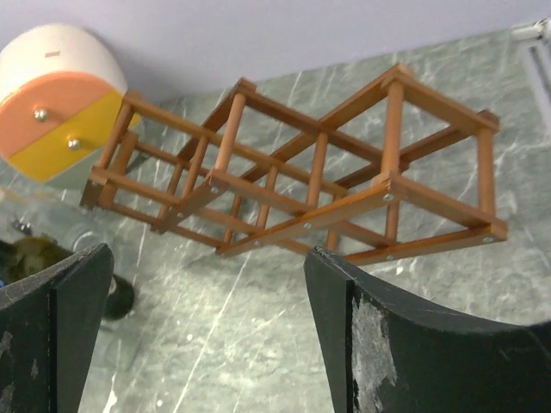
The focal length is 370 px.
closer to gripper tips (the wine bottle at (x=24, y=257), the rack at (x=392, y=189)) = The rack
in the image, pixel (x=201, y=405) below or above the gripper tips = Below
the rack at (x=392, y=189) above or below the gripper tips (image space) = Above
